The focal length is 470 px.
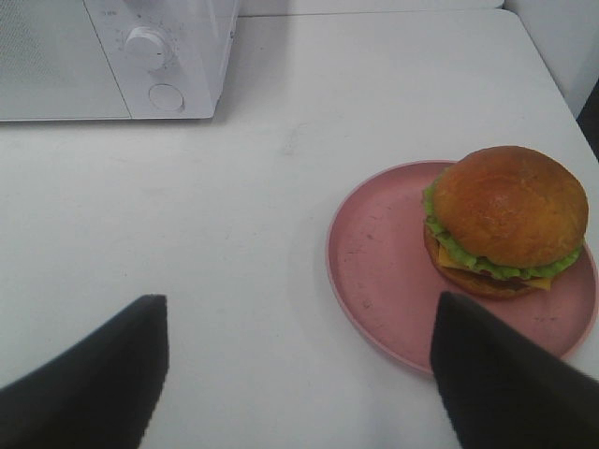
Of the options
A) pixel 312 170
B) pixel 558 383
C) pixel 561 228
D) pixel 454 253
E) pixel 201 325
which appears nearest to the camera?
pixel 558 383

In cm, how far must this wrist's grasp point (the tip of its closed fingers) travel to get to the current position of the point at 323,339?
25.6

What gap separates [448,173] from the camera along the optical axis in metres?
0.356

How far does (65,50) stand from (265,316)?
12.63 inches

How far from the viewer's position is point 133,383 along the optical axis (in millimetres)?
98

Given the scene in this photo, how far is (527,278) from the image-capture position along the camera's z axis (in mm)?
322

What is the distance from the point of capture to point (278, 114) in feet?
1.777

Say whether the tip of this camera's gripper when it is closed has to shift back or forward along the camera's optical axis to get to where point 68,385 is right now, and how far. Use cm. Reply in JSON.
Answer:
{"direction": "back", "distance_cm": 4.5}

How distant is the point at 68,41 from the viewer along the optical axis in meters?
0.449

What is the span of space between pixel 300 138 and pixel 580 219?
0.286 m

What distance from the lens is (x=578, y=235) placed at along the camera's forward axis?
31.1 cm

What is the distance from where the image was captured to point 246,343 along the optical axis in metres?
0.367

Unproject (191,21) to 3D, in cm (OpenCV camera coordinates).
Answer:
(-9.9, -16.9, 43.1)

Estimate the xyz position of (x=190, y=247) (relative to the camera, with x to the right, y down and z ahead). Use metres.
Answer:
(-0.100, 0.037, 0.428)

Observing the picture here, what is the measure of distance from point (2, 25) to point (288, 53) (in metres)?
0.320

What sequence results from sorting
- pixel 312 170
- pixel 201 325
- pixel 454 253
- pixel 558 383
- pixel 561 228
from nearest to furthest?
pixel 558 383, pixel 561 228, pixel 454 253, pixel 201 325, pixel 312 170

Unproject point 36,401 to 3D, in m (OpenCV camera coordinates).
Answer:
(-0.039, 0.029, 0.071)

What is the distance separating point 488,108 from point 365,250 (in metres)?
0.251

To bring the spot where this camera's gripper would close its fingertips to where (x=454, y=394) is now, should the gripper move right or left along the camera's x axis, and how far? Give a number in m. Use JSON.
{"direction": "right", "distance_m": 0.035}

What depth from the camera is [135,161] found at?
50.2 centimetres

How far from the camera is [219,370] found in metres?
0.354

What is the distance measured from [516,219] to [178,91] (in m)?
0.349

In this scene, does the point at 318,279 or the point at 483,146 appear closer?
the point at 318,279

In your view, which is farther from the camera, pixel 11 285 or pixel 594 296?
pixel 11 285

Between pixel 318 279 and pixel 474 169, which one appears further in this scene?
pixel 318 279

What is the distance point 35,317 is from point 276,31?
466mm

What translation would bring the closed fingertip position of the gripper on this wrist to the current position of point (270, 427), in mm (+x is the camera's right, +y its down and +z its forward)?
(-20, 122, 206)
